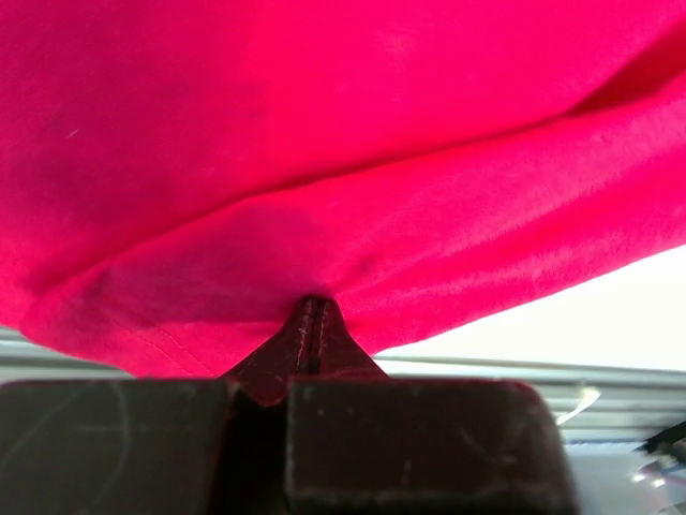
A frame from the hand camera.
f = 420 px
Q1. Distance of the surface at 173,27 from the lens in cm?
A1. 8.9

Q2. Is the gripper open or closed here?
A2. Closed, pinching the fabric.

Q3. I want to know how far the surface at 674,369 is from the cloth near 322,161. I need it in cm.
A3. 26.1

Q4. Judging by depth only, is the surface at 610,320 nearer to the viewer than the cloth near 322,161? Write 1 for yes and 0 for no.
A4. 0

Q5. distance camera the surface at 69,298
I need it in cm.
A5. 13.1

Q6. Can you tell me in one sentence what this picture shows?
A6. A dark gripper is pinching a piece of bright pinkish-red fabric above a white surface with a grey, ridged edge.

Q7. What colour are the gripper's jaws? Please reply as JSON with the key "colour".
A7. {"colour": "black"}

